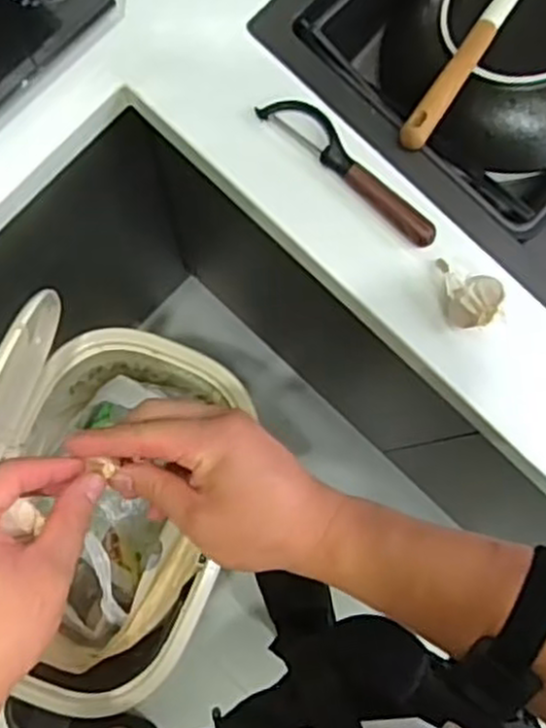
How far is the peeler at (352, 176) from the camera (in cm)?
58.1
